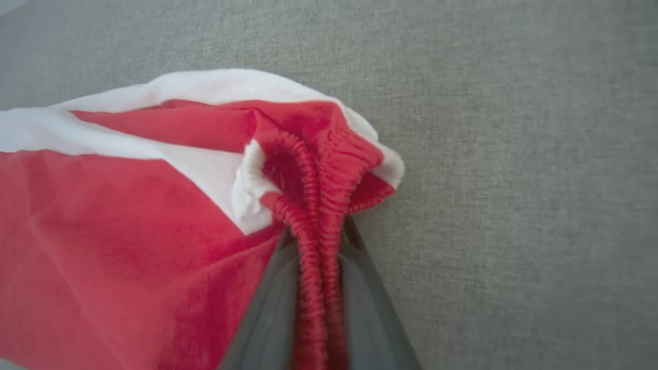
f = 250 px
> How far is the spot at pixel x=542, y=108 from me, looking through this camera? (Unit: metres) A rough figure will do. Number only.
0.08
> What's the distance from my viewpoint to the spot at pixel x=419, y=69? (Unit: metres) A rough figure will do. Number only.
0.09
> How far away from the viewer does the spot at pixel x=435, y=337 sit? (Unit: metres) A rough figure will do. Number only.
0.09
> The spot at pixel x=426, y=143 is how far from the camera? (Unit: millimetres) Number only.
90
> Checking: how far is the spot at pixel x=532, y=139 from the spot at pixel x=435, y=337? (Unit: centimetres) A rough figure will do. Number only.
8
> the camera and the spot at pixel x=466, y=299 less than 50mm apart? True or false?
False
